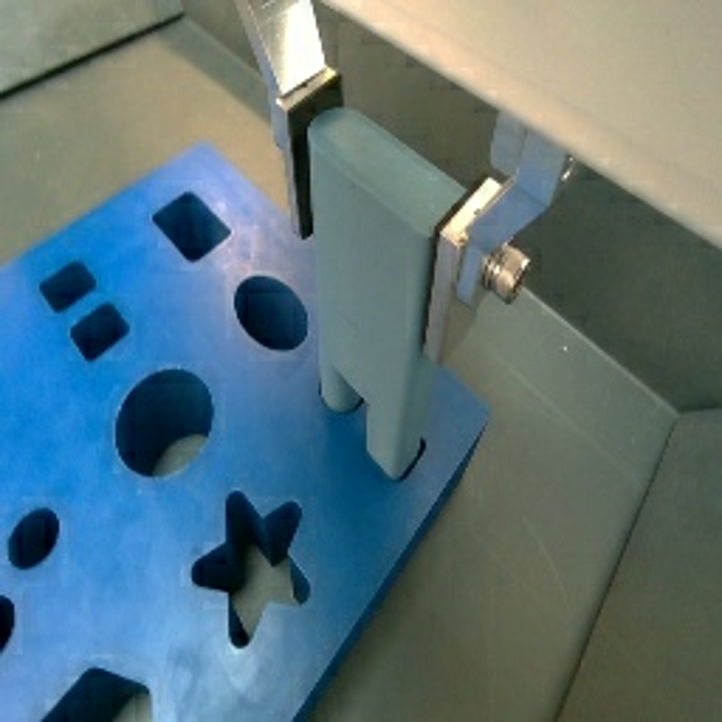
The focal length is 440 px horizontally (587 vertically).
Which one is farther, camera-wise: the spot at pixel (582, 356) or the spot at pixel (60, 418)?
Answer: spot at pixel (582, 356)
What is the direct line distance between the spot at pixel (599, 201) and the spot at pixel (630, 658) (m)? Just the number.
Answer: 0.187
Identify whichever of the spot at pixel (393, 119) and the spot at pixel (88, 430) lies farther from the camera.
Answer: spot at pixel (393, 119)
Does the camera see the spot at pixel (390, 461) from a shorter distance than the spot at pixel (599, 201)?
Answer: Yes
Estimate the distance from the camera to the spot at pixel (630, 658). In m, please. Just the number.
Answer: 0.196
